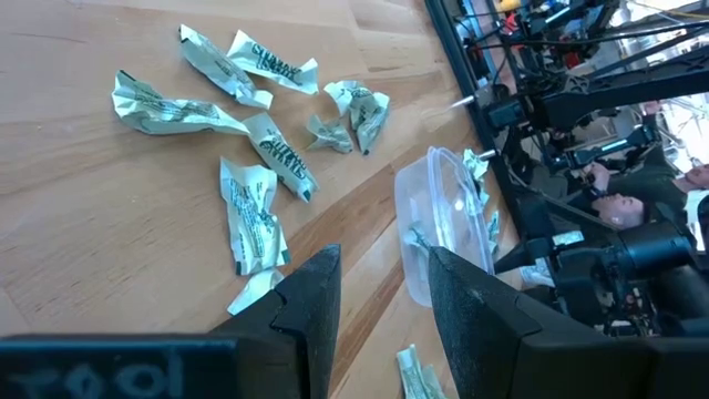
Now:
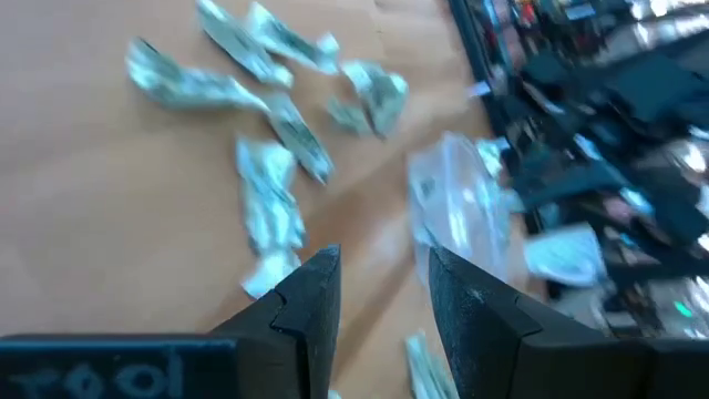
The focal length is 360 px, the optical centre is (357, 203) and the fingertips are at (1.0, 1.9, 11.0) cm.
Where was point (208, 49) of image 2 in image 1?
[188, 76]
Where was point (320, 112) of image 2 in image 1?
[302, 131]
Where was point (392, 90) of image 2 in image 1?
[375, 105]
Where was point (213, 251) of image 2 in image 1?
[196, 274]
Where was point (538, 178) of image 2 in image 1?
[526, 185]
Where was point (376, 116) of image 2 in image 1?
[359, 133]
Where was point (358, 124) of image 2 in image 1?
[341, 141]
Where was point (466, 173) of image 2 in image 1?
[452, 183]
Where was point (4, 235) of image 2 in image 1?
out of view
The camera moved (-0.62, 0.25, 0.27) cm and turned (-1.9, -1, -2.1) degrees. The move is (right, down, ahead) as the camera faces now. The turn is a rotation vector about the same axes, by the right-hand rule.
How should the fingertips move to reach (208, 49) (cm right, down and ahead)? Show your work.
In image 1: (188, 76)
Lens distortion: small
Without the rotation = (188, 76) rotated by (1.9, 1, 2.1) degrees = (199, 57)
Shift in x = 199 - 208 = -9 px, too small to triangulate
Depth ≈ 17.9 cm
Right of the camera = (x - centre x) × depth / focal length = (208 - 357) × 17.9 / 360 = -7.4 cm
Down from the camera = (y - centre y) × depth / focal length = (49 - 203) × 17.9 / 360 = -7.7 cm
Offset = (right, down, depth) - fingertips = (-7.4, -7.7, 17.9) - (1.0, 1.9, 11.0) = (-8.4, -9.6, 6.9) cm
Is that point where the fingertips would close? no
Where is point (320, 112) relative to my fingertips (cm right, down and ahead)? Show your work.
In image 1: (302, 131)
Lens distortion: small
Without the rotation = (302, 131) rotated by (1.9, 1, 2.1) degrees = (311, 117)
Shift in x = 311 - 320 = -9 px, too small to triangulate
Depth ≈ 24.3 cm
Right of the camera = (x - centre x) × depth / focal length = (320 - 357) × 24.3 / 360 = -2.5 cm
Down from the camera = (y - centre y) × depth / focal length = (112 - 203) × 24.3 / 360 = -6.1 cm
Offset = (right, down, depth) - fingertips = (-2.5, -6.1, 24.3) - (1.0, 1.9, 11.0) = (-3.5, -8.0, 13.3) cm
Is that point where the fingertips would close? no
